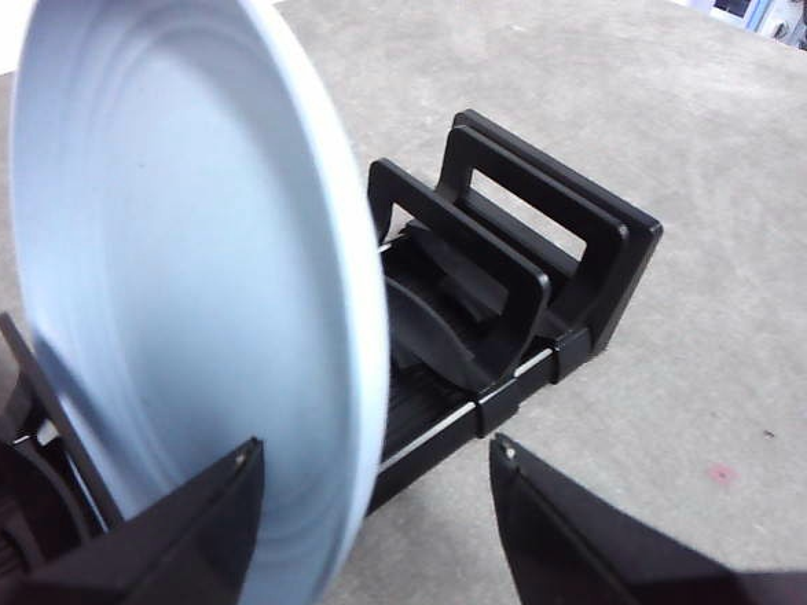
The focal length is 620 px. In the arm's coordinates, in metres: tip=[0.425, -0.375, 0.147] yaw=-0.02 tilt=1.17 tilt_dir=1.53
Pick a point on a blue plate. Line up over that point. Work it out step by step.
Blue plate: pixel (190, 275)
Where the gripper would land: (377, 457)
Offset right in the image ≈ -0.049 m
Offset up in the image ≈ 0.053 m
Image right, in the arm's axes = (cos(yaw), sin(yaw)) = (cos(-0.02), sin(-0.02)) = (1.000, -0.020)
Image up, in the arm's axes = (-sin(yaw), cos(yaw)) = (0.020, 1.000)
Move = offset right × image right + offset up × image up = -0.049 × (1.000, -0.020) + 0.053 × (0.020, 1.000) = (-0.048, 0.054) m
Target = tip + move = (0.425, -0.375) + (-0.048, 0.054) = (0.377, -0.321) m
Length of the move = √((-0.048)² + 0.054²) = 0.072 m
Lined up before moving (within 0.02 m)? 0.072 ≥ 0.02, so no
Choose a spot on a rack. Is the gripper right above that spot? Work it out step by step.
Rack: pixel (573, 275)
Where the gripper would land: (377, 457)
Offset right in the image ≈ 0.092 m
Offset up in the image ≈ 0.144 m
Image right, in the arm's axes = (cos(yaw), sin(yaw)) = (cos(-0.02), sin(-0.02)) = (1.000, -0.020)
Image up, in the arm's axes = (-sin(yaw), cos(yaw)) = (0.020, 1.000)
Move = offset right × image right + offset up × image up = 0.092 × (1.000, -0.020) + 0.144 × (0.020, 1.000) = (0.095, 0.142) m
Target = tip + move = (0.425, -0.375) + (0.095, 0.142) = (0.520, -0.233) m
Length of the move = √(0.095² + 0.142²) = 0.171 m
Lined up (within 0.02 m)? 0.171 ≥ 0.02, so no
